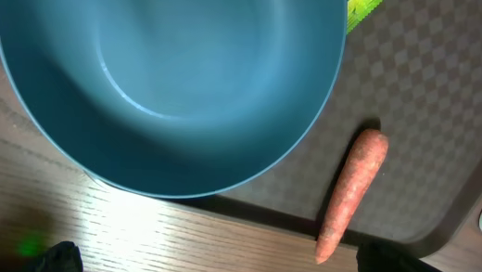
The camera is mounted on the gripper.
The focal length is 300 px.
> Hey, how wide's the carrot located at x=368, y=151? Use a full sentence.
For the carrot located at x=368, y=151, the width is 0.025 m.
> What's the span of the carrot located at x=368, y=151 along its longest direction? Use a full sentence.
Lengthwise, the carrot located at x=368, y=151 comes in at around 0.124 m.
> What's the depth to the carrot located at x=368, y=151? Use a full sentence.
In this image, the depth of the carrot located at x=368, y=151 is roughly 0.260 m.
